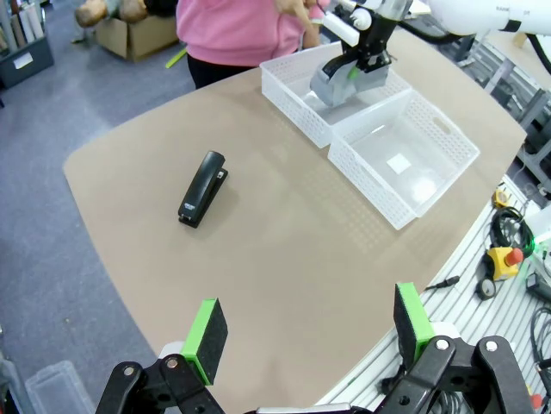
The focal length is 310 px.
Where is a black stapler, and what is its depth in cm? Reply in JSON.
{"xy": [209, 177], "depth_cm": 46.7}
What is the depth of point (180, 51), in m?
2.14
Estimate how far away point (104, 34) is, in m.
1.88
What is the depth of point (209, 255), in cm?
46.2
